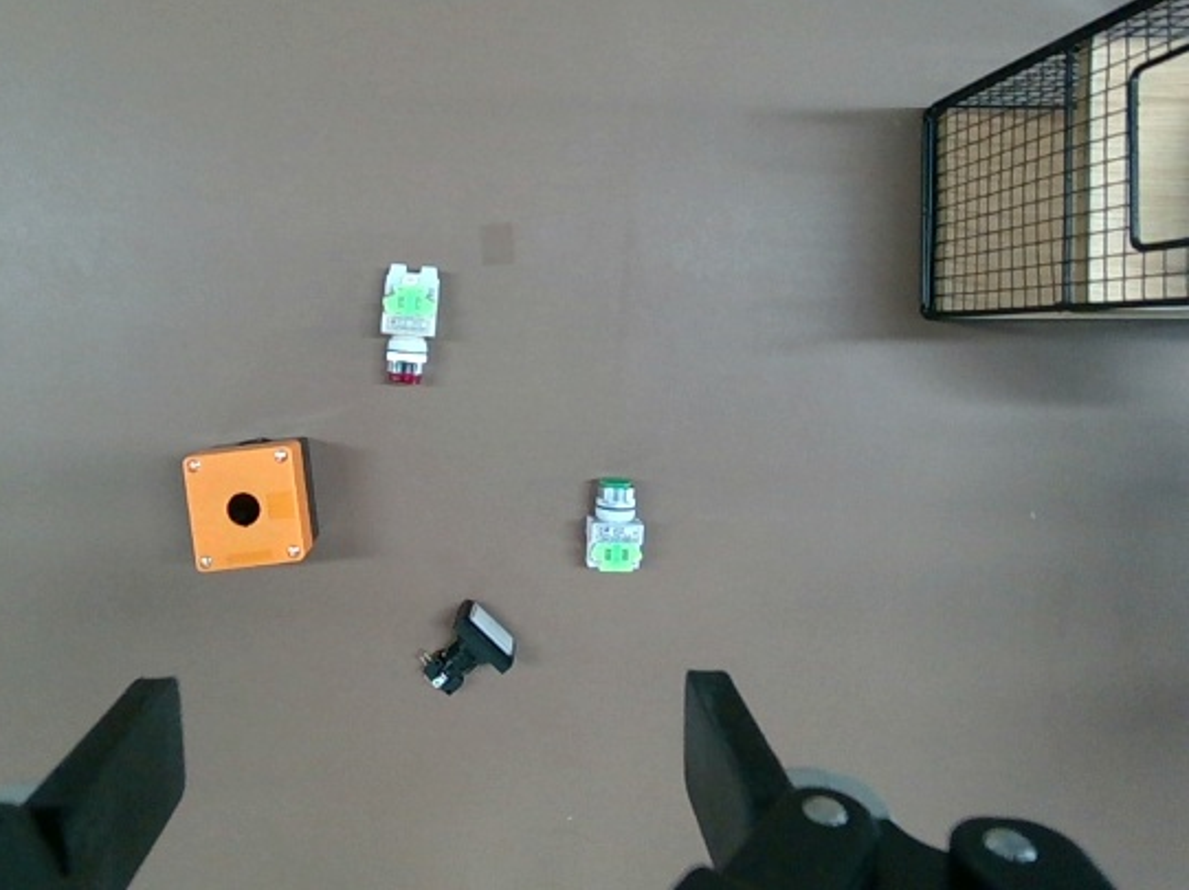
To reach the orange box at (249,488) from the image centre, should the gripper move away from or towards the image's right edge? -> away from
Which way should the orange box at (249,488) be pushed to move it toward the middle of the photo, left or right? -> right
